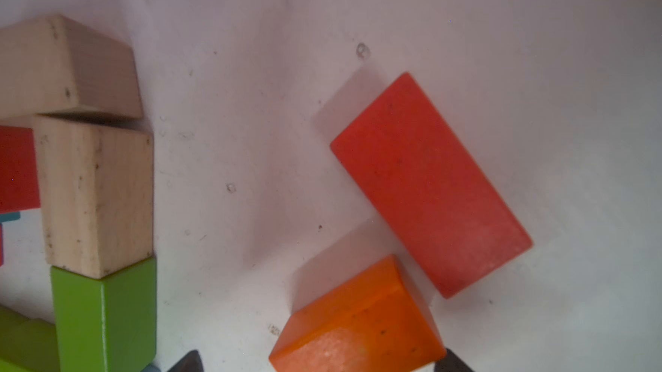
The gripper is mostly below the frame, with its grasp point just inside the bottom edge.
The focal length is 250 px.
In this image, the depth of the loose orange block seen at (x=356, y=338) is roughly 9.3 cm.
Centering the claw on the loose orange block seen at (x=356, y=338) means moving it 1.2 cm right and 1.0 cm up.
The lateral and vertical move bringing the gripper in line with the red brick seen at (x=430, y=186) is 3.3 cm right and 6.2 cm up.
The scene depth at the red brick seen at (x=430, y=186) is 7.8 cm.
